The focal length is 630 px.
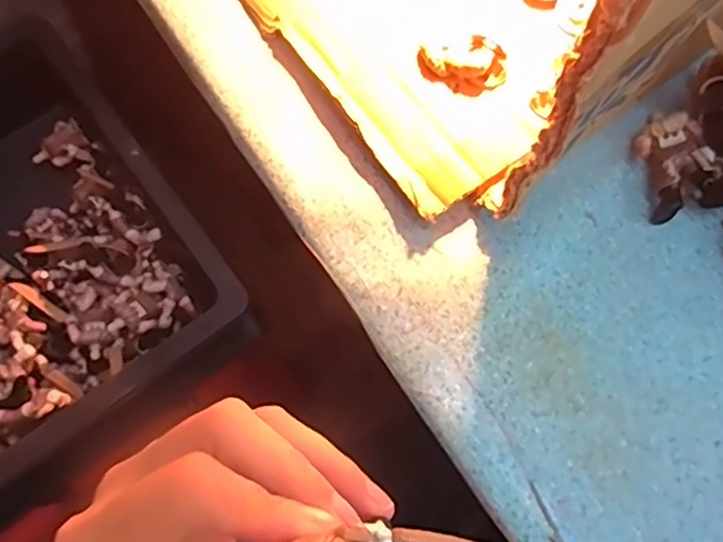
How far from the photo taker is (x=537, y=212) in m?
0.324

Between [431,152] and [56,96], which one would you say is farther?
[56,96]

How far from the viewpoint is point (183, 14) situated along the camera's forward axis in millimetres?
365

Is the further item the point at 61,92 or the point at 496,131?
the point at 61,92

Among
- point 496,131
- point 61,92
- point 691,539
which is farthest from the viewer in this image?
point 61,92

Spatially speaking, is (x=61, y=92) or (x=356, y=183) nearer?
(x=356, y=183)

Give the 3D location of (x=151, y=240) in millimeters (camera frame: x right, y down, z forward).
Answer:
(-168, -26, 524)

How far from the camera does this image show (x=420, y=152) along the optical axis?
32.7cm

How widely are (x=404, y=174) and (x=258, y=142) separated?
0.081 metres

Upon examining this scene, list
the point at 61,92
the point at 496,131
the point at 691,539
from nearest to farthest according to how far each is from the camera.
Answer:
1. the point at 691,539
2. the point at 496,131
3. the point at 61,92

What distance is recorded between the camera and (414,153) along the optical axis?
32.7cm

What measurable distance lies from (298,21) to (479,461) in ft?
0.824

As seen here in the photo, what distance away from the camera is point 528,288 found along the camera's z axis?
0.315 meters

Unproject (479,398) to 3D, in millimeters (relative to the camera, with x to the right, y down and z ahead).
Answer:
(57, 61, 303)

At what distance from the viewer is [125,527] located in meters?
0.165

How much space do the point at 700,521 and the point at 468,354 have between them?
12.9 cm

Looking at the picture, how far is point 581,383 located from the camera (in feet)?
0.993

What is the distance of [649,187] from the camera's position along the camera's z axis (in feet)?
1.071

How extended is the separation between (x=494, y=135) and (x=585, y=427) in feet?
0.503

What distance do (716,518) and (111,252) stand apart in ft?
1.437

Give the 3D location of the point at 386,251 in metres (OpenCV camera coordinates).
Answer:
(0.013, -0.010, 0.323)

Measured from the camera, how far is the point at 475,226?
325 mm

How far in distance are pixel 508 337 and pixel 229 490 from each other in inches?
7.07
